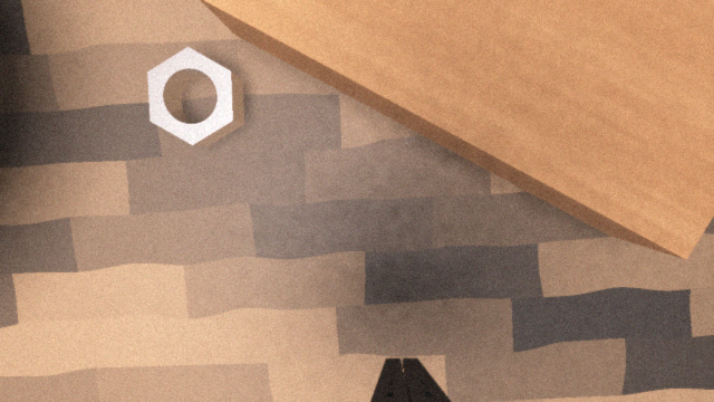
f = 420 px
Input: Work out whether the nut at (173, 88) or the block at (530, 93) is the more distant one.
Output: The nut.
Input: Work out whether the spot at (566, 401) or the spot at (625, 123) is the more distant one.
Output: The spot at (566, 401).
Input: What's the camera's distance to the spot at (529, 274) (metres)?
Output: 0.148 m.
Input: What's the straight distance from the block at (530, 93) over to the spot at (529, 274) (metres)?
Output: 0.069 m.
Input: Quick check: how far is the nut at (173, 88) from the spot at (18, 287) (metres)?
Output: 0.092 m.
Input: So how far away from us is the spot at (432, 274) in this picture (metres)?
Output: 0.148 m.
